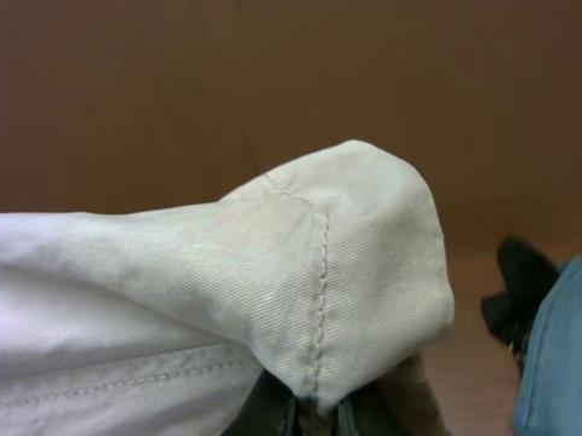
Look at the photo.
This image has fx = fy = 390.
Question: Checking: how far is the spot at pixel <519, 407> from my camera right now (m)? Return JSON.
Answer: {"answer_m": 0.540}

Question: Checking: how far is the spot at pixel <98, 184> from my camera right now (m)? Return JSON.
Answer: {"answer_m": 0.655}

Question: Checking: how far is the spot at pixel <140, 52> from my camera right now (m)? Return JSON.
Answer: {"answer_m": 0.507}

